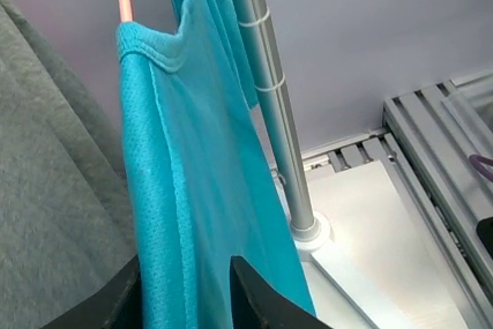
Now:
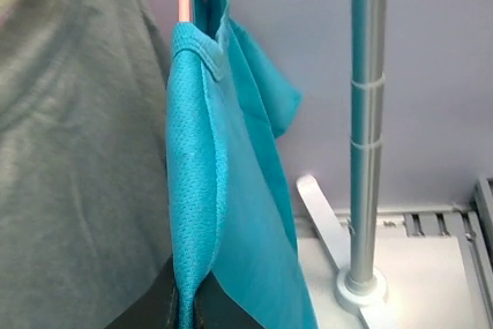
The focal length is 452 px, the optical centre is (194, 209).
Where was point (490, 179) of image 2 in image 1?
[394, 98]
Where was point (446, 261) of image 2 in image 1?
[376, 186]
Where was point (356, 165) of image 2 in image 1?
[268, 111]
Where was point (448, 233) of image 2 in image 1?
[372, 159]
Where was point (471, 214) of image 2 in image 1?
[387, 135]
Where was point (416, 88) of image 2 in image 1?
[305, 26]
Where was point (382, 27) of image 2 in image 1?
out of view
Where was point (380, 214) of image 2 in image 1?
[305, 159]
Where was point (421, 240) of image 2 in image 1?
[350, 173]
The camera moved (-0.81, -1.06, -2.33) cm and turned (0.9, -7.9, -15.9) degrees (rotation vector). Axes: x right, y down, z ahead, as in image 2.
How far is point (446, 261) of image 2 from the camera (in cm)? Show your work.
Same point in image 1: (376, 186)
Lens distortion: small
Without the rotation = (376, 186) rotated by (-0.9, 7.9, 15.9) degrees = (451, 255)
Shift in y = 255 - 261 = -6 px, too small to triangulate
Depth ~ 53.8 cm
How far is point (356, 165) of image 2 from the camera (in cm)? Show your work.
Same point in image 1: (268, 111)
Lens distortion: small
Without the rotation = (268, 111) rotated by (-0.9, 7.9, 15.9) degrees = (357, 148)
Shift in y = 148 - 165 = -17 px
Pixels from centre = 148 - 209 = -61 px
Depth = (focal length * move down - pixels from centre * move ahead) / shift = (452 * (-1.06) - (-61) * (-2.33)) / (-17) = (-479.12 - 142.13) / (-17) = -621.25 / (-17) = 36.5 cm
